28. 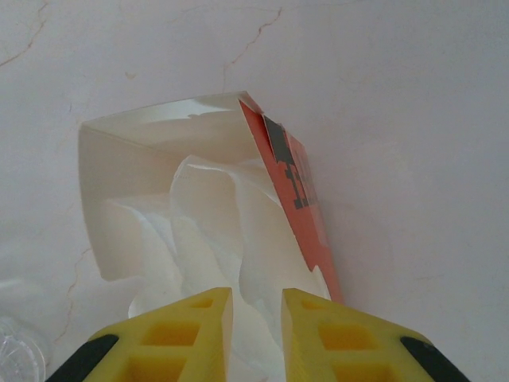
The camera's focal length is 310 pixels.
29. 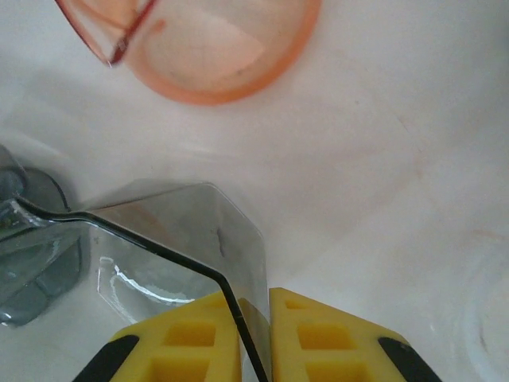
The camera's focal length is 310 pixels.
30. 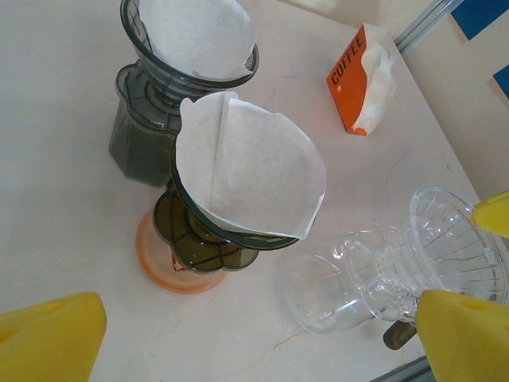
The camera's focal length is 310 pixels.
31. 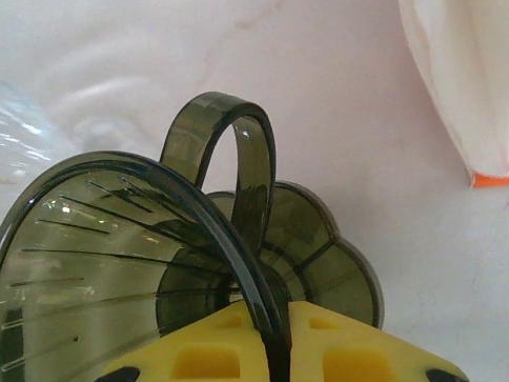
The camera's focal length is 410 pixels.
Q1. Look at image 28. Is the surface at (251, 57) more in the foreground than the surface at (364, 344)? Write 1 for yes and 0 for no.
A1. 0

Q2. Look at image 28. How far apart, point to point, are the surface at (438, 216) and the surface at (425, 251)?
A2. 0.9 inches.

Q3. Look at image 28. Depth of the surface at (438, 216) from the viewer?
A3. 7.4 inches.

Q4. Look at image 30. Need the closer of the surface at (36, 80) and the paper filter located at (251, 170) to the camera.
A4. The paper filter located at (251, 170).

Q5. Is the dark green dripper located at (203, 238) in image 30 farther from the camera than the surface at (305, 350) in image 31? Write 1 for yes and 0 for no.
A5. 1

